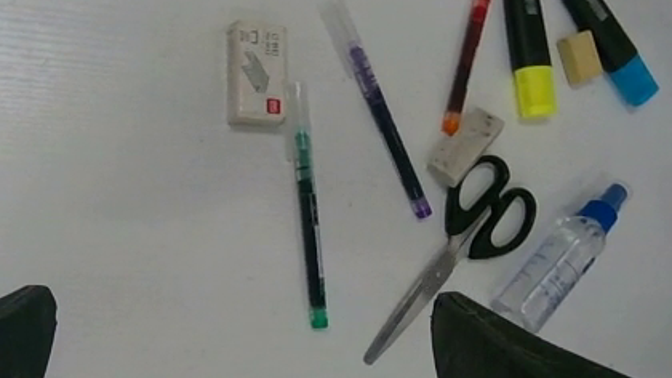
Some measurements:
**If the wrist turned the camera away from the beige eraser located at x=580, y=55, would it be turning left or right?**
left

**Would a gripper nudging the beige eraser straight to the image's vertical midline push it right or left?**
left

